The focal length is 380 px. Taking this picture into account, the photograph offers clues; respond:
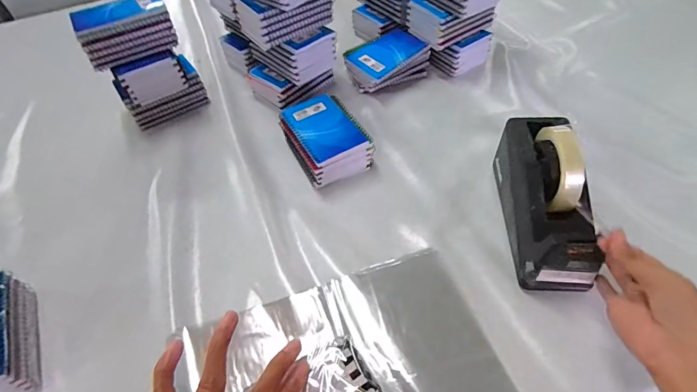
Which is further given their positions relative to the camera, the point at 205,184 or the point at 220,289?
the point at 205,184

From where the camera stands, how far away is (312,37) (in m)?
0.635

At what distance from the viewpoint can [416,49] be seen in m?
0.691

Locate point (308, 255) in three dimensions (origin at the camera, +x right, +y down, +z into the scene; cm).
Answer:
(-5.0, 7.5, 48.3)

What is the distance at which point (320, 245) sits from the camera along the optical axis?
0.492m

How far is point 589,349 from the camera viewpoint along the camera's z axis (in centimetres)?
39.9

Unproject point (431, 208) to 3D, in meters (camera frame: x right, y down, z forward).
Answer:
(0.112, 0.017, 0.521)

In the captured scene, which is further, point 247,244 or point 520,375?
point 247,244

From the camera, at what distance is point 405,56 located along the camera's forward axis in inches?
26.59

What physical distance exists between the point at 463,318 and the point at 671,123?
1.520 feet

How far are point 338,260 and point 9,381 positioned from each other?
359 mm

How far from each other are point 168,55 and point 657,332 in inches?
28.10

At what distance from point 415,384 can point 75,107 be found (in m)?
1.314

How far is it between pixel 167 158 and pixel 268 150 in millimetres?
164

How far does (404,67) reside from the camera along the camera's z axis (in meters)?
0.673

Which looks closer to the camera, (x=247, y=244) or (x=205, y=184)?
(x=247, y=244)

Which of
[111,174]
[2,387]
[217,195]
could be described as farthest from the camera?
[111,174]

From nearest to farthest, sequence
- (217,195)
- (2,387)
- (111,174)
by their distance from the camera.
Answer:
(2,387) → (217,195) → (111,174)

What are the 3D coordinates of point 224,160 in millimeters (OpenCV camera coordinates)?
(-197, -57, 613)

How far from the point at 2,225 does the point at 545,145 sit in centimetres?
75.6

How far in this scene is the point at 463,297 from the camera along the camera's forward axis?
0.441m

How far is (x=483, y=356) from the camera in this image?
402mm

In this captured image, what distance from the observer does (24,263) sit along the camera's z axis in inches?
22.84
